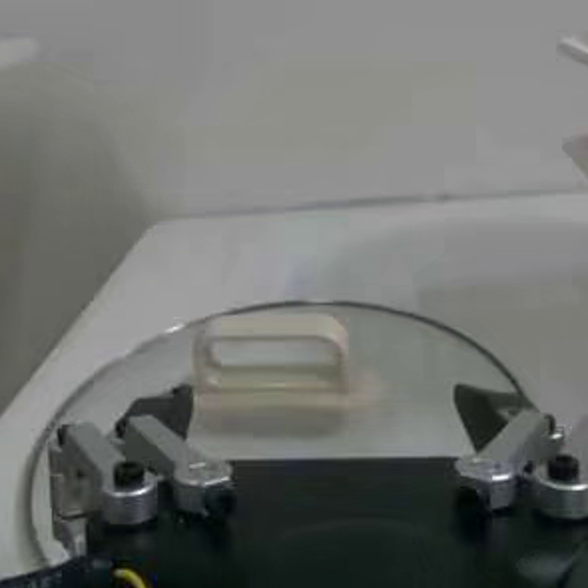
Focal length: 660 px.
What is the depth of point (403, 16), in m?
0.631
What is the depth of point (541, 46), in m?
0.631
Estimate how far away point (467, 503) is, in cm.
14.9
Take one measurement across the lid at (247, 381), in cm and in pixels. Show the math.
True size ~ 27.7 cm
Endpoints: (81, 384), (512, 377)
Size in the image = sqrt((512 - 81)**2 + (384 - 377)**2) = 431 px
